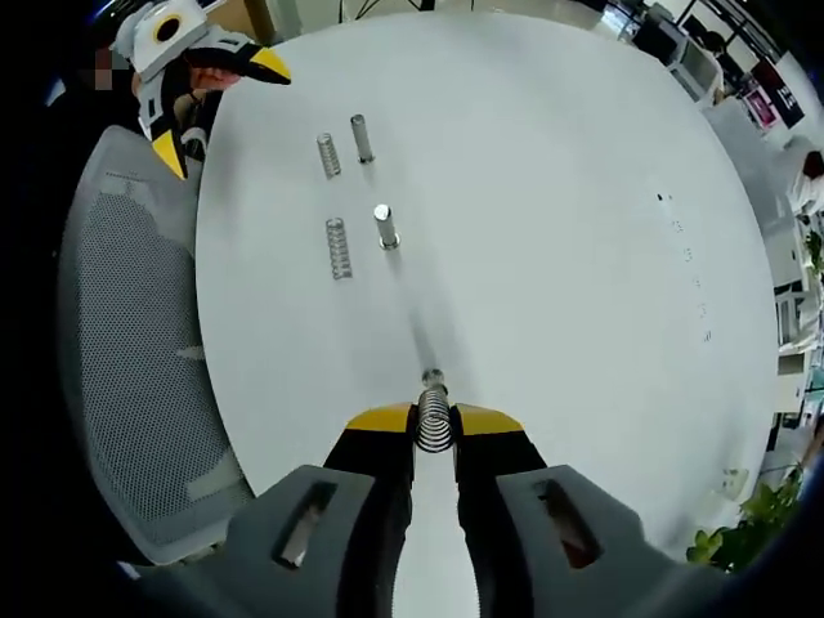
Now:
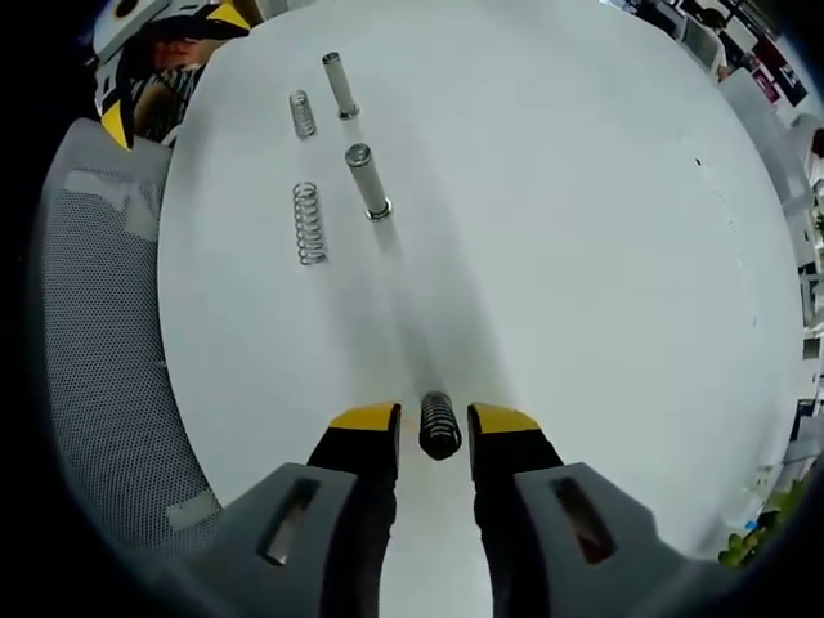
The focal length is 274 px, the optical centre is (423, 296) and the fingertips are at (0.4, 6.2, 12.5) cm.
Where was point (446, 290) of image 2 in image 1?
[442, 309]
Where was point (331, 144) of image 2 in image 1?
[353, 185]
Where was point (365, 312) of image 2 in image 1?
[379, 324]
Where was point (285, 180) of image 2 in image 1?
[316, 211]
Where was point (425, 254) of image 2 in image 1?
[424, 277]
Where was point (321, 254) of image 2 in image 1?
[347, 272]
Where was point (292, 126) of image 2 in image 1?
[321, 165]
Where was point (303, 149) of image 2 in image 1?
[330, 186]
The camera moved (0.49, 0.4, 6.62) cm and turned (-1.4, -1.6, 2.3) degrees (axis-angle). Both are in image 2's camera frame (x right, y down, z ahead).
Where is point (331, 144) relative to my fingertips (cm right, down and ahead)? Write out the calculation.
Match in image 1: (353, 185)
Lens distortion: too large to triangulate
Depth ≈ 17.6 cm
Right of the camera ≈ -6.9 cm
Down from the camera ≈ -11.4 cm
Offset = (right, down, depth) − fingertips = (-6.9, -11.4, 17.6) − (0.4, 6.2, 12.5) = (-7.3, -17.6, 5.1) cm
Between the fingers? no
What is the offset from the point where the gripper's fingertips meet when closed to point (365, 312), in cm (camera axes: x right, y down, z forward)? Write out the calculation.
Match in image 1: (379, 324)
Lens distortion: small
Without the rotation = (379, 324) rotated by (1.4, 1.6, -2.3) degrees = (388, 319)
Disparity in x = 388 − 365 = 23 px
Pixels from centre = 388 − 423 = -35 px
Depth = (focal length × move right − pixels from centre × move ahead) / disparity = (274 × 0.49 − (-35) × 6.62) / 23 = (134.26 − (-231.7)) / 23 = 365.96 / 23 = 15.9 cm
Right of the camera = (x − centre x) × depth / focal length = (365 − 423) × 15.9 / 274 = -3.4 cm
Down from the camera = (y − centre y) × depth / focal length = (312 − 296) × 15.9 / 274 = 0.9 cm
Offset = (right, down, depth) − fingertips = (-3.4, 0.9, 15.9) − (0.4, 6.2, 12.5) = (-3.8, -5.3, 3.4) cm
Between the fingers? no
